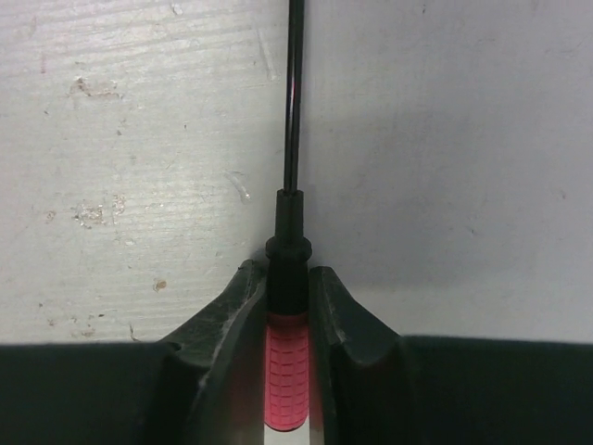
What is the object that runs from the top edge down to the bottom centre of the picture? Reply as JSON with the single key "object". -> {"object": "screwdriver-like tool"}
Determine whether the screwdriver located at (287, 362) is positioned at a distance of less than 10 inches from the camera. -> Yes
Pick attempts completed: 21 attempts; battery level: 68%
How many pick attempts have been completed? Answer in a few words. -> 21 attempts
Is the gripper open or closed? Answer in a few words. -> Mostly closed
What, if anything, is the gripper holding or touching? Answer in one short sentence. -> It is gripping the red and black handle of a screwdriver-like tool.
